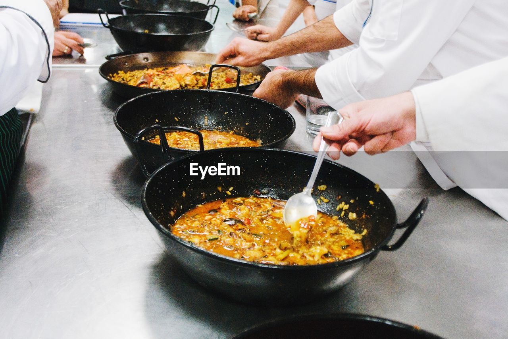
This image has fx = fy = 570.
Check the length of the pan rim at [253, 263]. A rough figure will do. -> 12 inches
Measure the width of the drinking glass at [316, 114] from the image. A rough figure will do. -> 3 inches
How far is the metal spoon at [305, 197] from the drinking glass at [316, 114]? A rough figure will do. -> 17 inches
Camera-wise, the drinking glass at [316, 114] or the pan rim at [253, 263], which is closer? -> the pan rim
